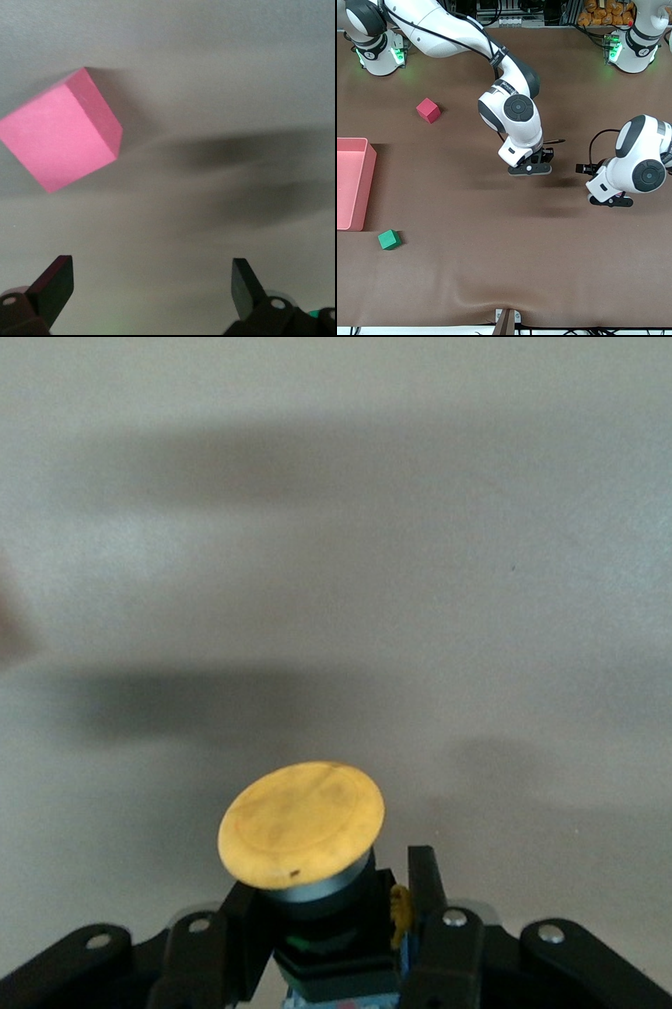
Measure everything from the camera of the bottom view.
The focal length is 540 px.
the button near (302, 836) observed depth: 12.1 cm
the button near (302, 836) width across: 3.9 cm
